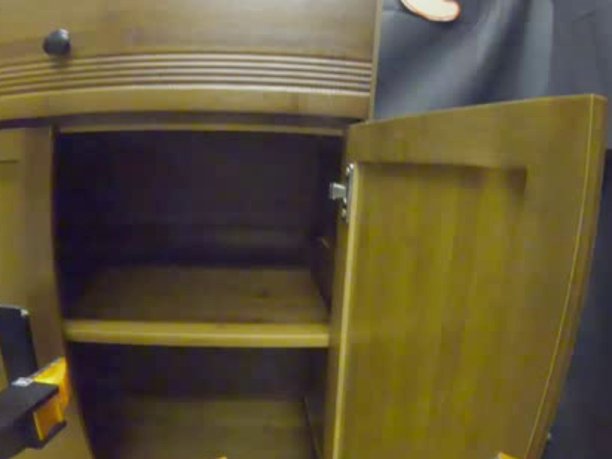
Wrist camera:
From the viewpoint of this photo, point (225, 428) is six hundred eighty-seven millimetres away.
The real-world distance between point (75, 430) and point (107, 369) is approximately three hundred sixty-six millimetres.
Seen from the camera, point (548, 320) lies at a depth of one hundred fifty-six millimetres.
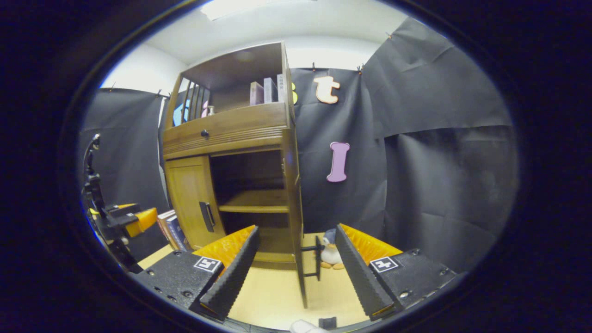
From the viewpoint of this photo, point (280, 225) is eight hundred thirty-two millimetres away.
The real-world distance between point (280, 225) and point (311, 133) is approximately six hundred ninety-five millimetres.
Seen from the camera, point (318, 97) lies at a depth of nine hundred twenty-seven millimetres.
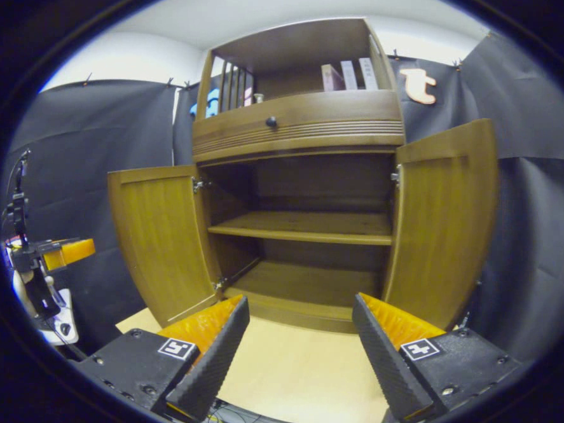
From the viewpoint of this photo, point (302, 217) is six hundred sixty-six millimetres away.
The real-world distance between point (267, 303) and point (323, 118) is approximately six hundred seventeen millimetres.
Seen from the camera, point (267, 310) lies at a depth of five hundred eighty-three millimetres.
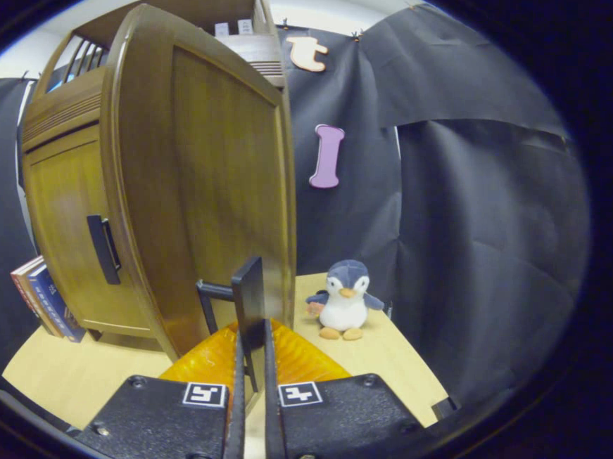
From the viewpoint of this photo, point (396, 260) is one thousand thirty-eight millimetres away.
The real-world distance between point (281, 262) and point (396, 260) is approximately eight hundred forty-three millimetres.
Seen from the camera, point (281, 262) lies at a depth of three hundred sixty-two millimetres.
